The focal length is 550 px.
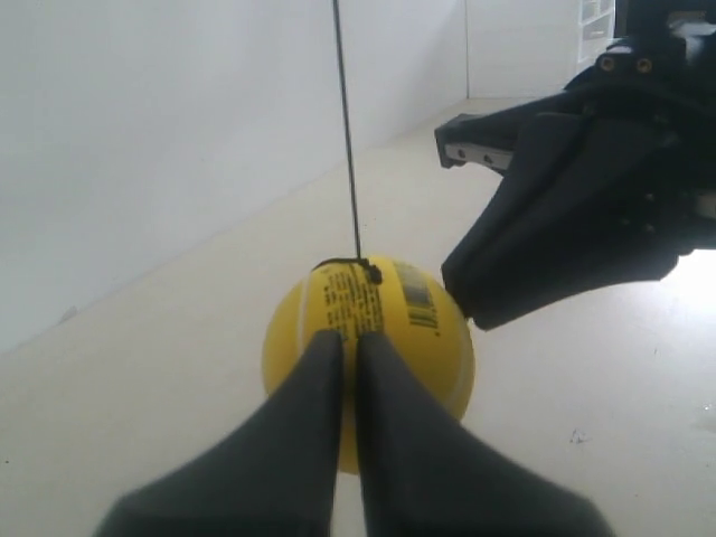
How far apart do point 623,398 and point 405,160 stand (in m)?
0.58

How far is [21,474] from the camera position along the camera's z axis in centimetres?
38.7

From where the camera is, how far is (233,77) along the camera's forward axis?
676 mm

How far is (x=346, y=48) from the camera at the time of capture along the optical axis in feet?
2.75

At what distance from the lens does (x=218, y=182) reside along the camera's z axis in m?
0.70

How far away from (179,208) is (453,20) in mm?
704

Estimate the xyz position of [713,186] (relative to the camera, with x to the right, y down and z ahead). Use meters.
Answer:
(0.105, -0.017, 0.164)

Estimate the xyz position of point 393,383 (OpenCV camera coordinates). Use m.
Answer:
(0.006, 0.023, 0.092)

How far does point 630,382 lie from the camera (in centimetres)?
38.3

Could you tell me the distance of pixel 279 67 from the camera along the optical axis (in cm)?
73.4

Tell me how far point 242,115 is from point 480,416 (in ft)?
1.60

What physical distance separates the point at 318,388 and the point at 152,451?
1.151 ft

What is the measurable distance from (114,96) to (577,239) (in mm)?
525

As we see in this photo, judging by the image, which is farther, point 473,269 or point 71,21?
point 71,21

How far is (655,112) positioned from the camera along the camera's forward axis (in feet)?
0.56

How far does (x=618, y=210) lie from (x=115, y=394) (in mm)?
419

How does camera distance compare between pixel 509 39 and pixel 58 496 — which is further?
pixel 509 39

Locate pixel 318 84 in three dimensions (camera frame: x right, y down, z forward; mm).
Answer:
(-55, -233, 806)

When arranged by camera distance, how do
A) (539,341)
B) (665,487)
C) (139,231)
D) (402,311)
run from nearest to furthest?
(402,311)
(665,487)
(539,341)
(139,231)

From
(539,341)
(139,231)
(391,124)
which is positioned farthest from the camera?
(391,124)

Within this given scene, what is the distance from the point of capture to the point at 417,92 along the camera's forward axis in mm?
1036

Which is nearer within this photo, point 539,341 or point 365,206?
point 539,341

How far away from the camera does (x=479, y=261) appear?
173mm
